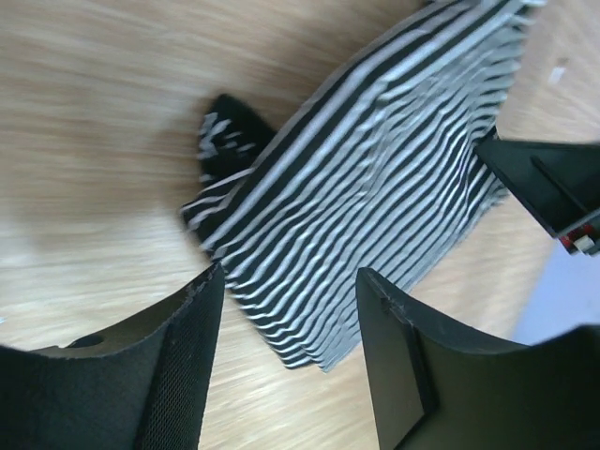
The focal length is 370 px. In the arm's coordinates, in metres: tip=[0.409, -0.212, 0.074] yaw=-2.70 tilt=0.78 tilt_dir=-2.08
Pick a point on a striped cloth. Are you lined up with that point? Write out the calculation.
Striped cloth: at (371, 180)
Spot straight below the gripper: (248, 241)
Error right in the image ≈ 0.076 m
Error up in the image ≈ 0.016 m
Image right, in the arm's axes = (cos(yaw), sin(yaw)) = (cos(-2.70), sin(-2.70)) = (-0.904, -0.427)
Image up, in the arm's axes = (-sin(yaw), cos(yaw)) = (0.427, -0.904)
Move = error right × image right + error up × image up = 0.076 × (-0.904, -0.427) + 0.016 × (0.427, -0.904) = (-0.062, -0.047) m
Goal = tip + move = (0.409, -0.212) + (-0.062, -0.047) = (0.347, -0.259) m
Length of the move = √((-0.062)² + (-0.047)²) = 0.078 m
Lined up (within 0.02 m)? 0.078 ≥ 0.02, so no
